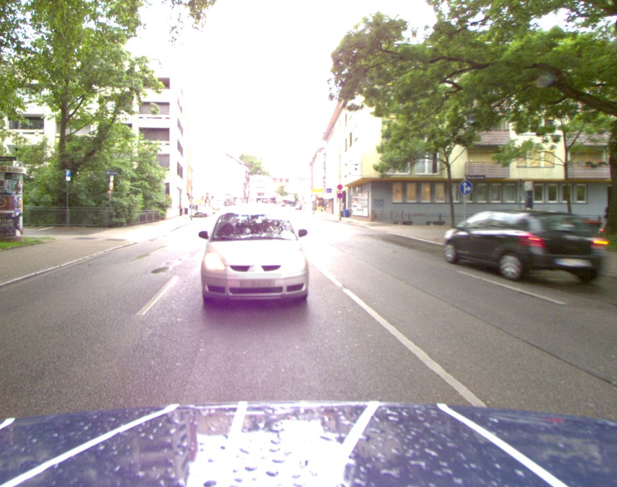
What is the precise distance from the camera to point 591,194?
1567 inches

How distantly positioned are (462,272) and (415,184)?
1078 inches

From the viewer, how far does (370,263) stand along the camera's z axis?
1134 cm

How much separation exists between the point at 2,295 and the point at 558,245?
10.5 metres

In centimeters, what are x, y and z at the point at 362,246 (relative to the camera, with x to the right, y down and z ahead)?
(199, 6, 1608)

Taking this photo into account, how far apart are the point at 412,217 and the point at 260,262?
3262 centimetres

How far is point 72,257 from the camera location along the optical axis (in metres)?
11.2

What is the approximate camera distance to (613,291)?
8.29m

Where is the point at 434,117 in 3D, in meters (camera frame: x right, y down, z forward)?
(7.82, -8.20, 26.10)

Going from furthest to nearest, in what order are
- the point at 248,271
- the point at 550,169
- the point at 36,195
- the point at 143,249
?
1. the point at 550,169
2. the point at 36,195
3. the point at 143,249
4. the point at 248,271

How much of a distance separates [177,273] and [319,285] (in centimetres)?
359

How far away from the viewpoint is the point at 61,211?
22394mm

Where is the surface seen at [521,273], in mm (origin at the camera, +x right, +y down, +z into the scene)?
(4079, 533, 8608)

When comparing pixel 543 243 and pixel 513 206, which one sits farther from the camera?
pixel 513 206

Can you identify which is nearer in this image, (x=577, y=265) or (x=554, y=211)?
(x=577, y=265)

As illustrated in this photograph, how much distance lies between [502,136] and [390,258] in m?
28.4

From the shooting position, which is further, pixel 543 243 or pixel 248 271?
pixel 543 243

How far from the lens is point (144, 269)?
9.65m

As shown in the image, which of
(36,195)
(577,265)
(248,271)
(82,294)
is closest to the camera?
(248,271)

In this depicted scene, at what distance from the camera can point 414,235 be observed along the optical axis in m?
22.3

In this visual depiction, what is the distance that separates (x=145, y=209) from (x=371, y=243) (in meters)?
20.8

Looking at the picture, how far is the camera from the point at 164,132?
43519mm

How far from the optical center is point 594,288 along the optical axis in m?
7.89
